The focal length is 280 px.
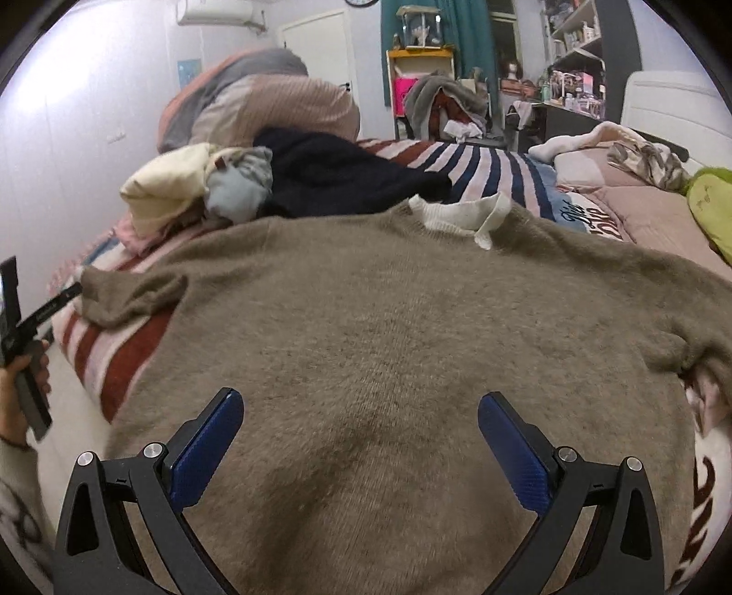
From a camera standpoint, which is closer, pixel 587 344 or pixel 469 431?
pixel 469 431

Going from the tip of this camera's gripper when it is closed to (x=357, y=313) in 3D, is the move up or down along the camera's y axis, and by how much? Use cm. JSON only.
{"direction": "up", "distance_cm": 3.5}

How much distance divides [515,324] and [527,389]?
6.8cm

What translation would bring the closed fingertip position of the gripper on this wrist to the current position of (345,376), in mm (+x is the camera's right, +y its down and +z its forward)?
(-9, 5, 49)

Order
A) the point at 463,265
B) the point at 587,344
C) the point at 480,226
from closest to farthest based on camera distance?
the point at 587,344
the point at 463,265
the point at 480,226

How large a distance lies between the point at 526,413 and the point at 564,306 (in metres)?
0.144

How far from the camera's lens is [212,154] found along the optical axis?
469 millimetres

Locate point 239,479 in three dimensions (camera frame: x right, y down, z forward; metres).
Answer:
(-0.067, 0.094, 0.128)

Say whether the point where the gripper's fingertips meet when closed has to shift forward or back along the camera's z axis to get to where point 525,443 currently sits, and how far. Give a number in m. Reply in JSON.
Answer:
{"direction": "back", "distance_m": 0.059}

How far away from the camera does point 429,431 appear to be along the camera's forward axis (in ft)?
0.487

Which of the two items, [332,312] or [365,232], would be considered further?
[365,232]

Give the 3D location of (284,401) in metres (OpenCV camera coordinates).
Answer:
(-0.046, 0.056, 0.167)

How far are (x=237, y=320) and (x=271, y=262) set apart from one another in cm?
10.2

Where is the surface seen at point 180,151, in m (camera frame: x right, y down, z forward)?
(-0.388, -0.350, 0.450)

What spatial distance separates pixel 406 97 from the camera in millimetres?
1582

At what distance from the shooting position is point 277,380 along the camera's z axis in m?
0.181

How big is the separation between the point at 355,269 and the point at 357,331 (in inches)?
4.05

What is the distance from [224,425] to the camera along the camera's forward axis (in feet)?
0.300

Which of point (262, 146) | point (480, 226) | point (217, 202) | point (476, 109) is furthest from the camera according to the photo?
point (476, 109)

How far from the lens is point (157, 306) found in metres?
0.289

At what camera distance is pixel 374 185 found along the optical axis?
45.6 centimetres

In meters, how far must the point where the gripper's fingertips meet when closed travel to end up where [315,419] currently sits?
0.043

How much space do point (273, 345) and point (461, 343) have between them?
14.3cm

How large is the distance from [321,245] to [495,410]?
11.62 inches

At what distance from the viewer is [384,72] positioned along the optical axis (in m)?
2.089

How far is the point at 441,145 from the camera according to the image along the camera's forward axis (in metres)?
1.020
